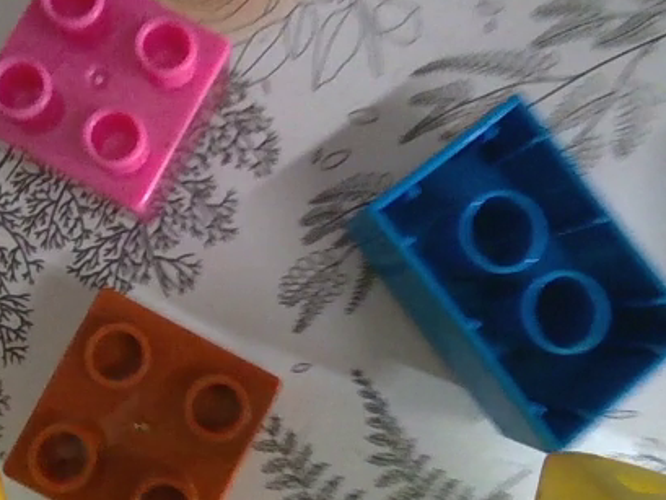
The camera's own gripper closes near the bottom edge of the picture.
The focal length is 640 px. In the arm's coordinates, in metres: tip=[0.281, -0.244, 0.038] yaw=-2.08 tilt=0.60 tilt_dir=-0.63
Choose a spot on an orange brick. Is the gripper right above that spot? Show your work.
Orange brick: at (142, 422)
Going straight down, the gripper lands at: (260, 467)
Error right in the image ≈ -0.019 m
Error up in the image ≈ 0.011 m
Image right, in the arm's axes = (cos(yaw), sin(yaw)) = (cos(-2.08), sin(-2.08)) = (-0.487, -0.873)
Image up, in the arm's axes = (-sin(yaw), cos(yaw)) = (0.873, -0.487)
Move = error right × image right + error up × image up = -0.019 × (-0.487, -0.873) + 0.011 × (0.873, -0.487) = (0.019, 0.011) m
Target = tip + move = (0.281, -0.244) + (0.019, 0.011) = (0.300, -0.233) m
Distance to move = √(0.019² + 0.011²) = 0.022 m
Lined up (within 0.02 m)? 0.022 ≥ 0.02, so no
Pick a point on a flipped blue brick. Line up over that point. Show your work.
Flipped blue brick: at (530, 292)
Going straight down, the gripper lands at: (260, 467)
Error right in the image ≈ 0.041 m
Error up in the image ≈ 0.030 m
Image right, in the arm's axes = (cos(yaw), sin(yaw)) = (cos(-2.08), sin(-2.08)) = (-0.487, -0.873)
Image up, in the arm's axes = (-sin(yaw), cos(yaw)) = (0.873, -0.487)
Move = error right × image right + error up × image up = 0.041 × (-0.487, -0.873) + 0.030 × (0.873, -0.487) = (0.006, -0.050) m
Target = tip + move = (0.281, -0.244) + (0.006, -0.050) = (0.287, -0.294) m
Distance to move = √(0.006² + (-0.050)²) = 0.050 m
Lined up to begin with (within 0.02 m)? 0.050 ≥ 0.02, so no
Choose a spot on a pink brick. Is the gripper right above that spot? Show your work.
Pink brick: at (98, 80)
Going straight down, the gripper lands at: (260, 467)
Error right in the image ≈ -0.026 m
Error up in the image ≈ 0.063 m
Image right, in the arm's axes = (cos(yaw), sin(yaw)) = (cos(-2.08), sin(-2.08)) = (-0.487, -0.873)
Image up, in the arm's axes = (-sin(yaw), cos(yaw)) = (0.873, -0.487)
Move = error right × image right + error up × image up = -0.026 × (-0.487, -0.873) + 0.063 × (0.873, -0.487) = (0.068, -0.008) m
Target = tip + move = (0.281, -0.244) + (0.068, -0.008) = (0.349, -0.252) m
Distance to move = √(0.068² + (-0.008)²) = 0.068 m
Lined up (within 0.02 m)? 0.068 ≥ 0.02, so no
